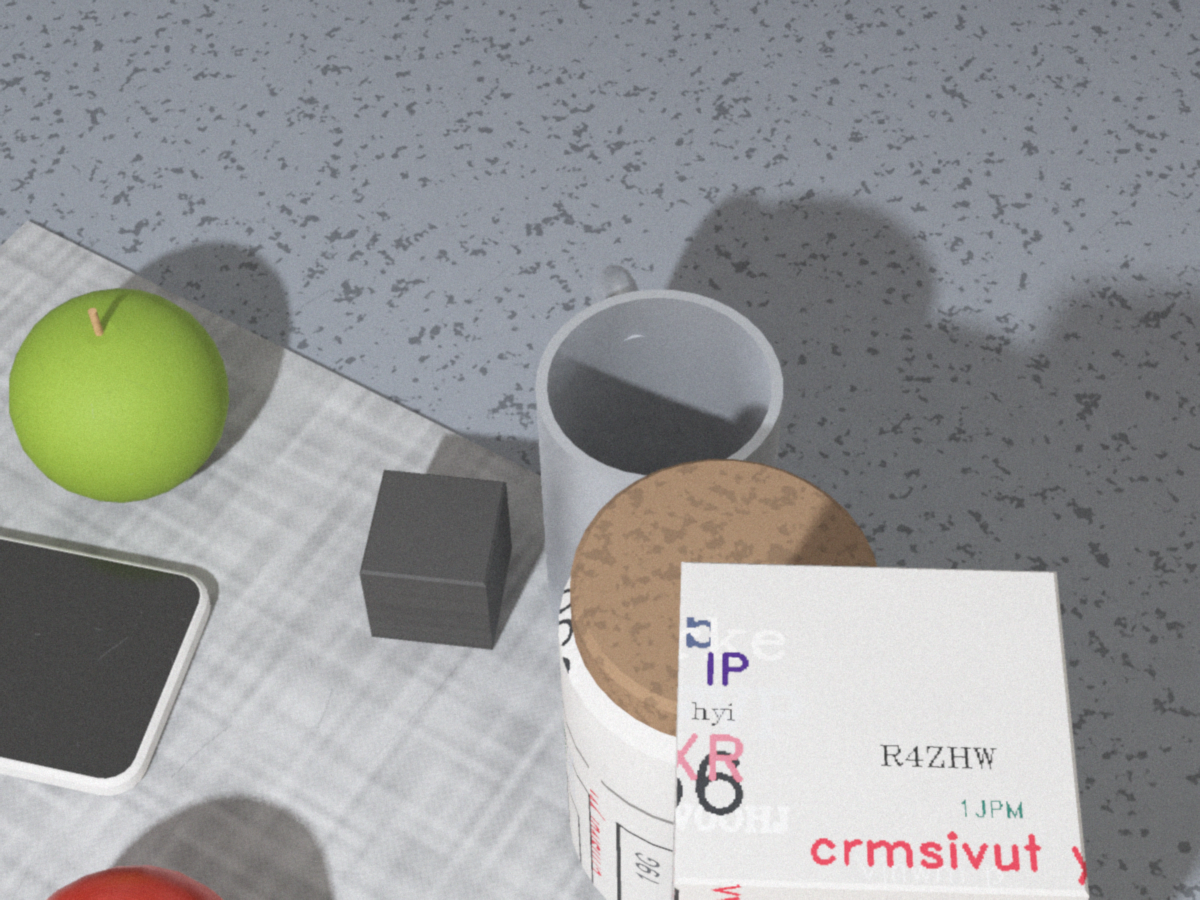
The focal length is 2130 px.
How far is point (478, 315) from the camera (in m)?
0.717
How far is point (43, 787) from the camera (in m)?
0.613
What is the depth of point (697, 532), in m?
0.510
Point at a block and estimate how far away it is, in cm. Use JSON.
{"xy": [437, 559], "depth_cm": 61.3}
